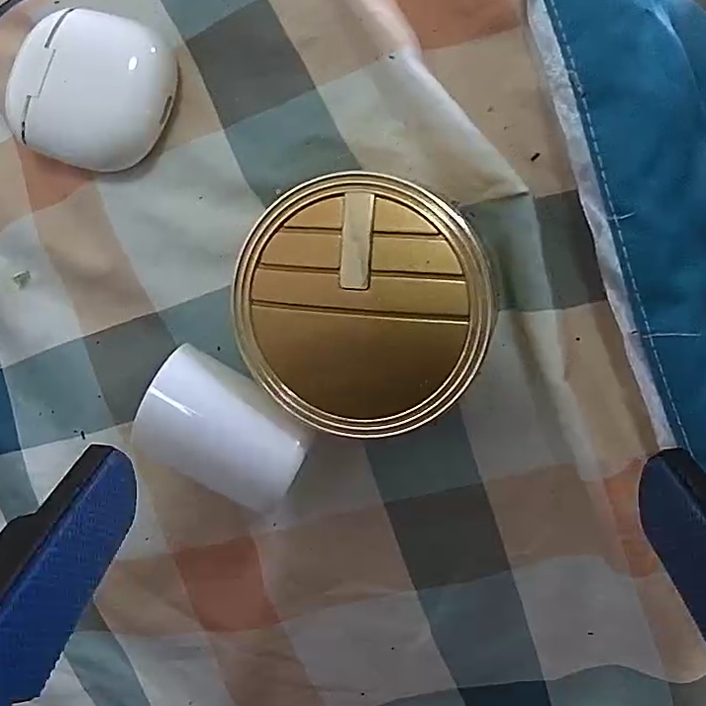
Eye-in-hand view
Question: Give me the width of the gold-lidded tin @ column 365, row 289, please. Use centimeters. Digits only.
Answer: 6.6

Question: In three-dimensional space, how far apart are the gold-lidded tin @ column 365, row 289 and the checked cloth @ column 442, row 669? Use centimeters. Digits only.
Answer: 12.9

